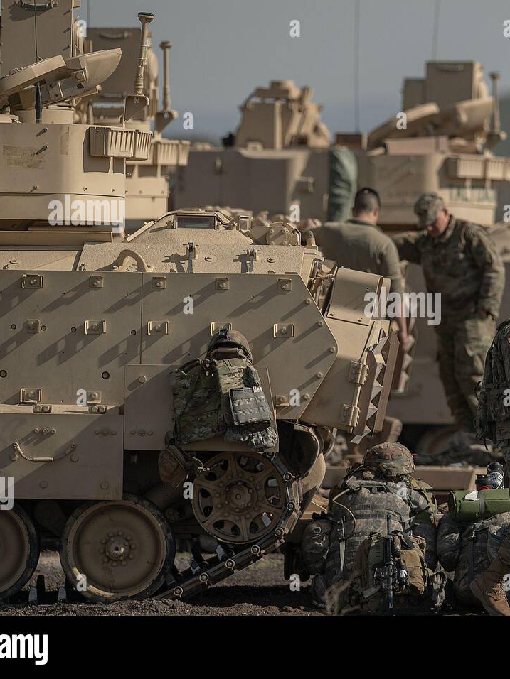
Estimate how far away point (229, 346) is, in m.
10.36
